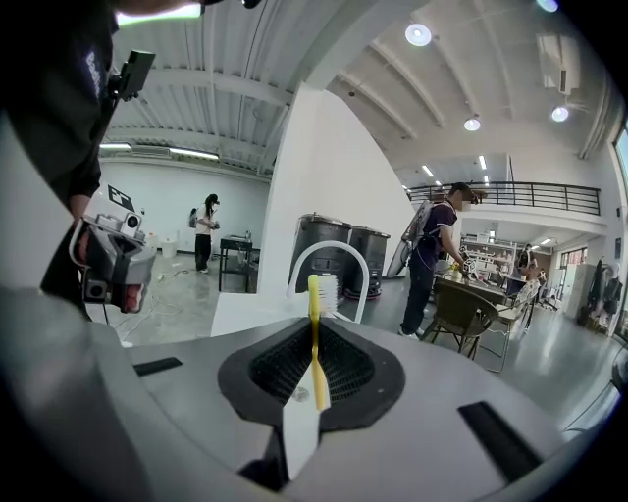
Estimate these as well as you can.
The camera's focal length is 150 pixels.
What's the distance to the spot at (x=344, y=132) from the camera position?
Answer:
~216.8 centimetres
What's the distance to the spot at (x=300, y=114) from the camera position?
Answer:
~107.6 centimetres
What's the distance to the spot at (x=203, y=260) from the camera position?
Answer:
~273.2 centimetres
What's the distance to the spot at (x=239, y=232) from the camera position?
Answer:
~382.0 centimetres
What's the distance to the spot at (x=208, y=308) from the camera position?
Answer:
~158.3 centimetres
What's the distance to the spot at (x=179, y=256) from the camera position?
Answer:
~318.5 centimetres
